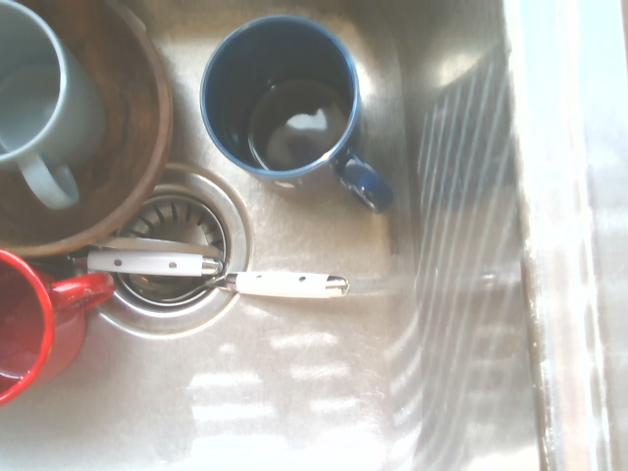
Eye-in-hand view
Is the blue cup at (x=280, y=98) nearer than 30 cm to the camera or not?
no
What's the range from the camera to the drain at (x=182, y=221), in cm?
44.2
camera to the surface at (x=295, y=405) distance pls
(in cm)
42.4
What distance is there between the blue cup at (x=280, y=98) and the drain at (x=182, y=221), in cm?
11.6
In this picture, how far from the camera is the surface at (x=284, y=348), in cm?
42.7
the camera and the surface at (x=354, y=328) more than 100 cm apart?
no
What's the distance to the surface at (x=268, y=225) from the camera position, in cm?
43.3
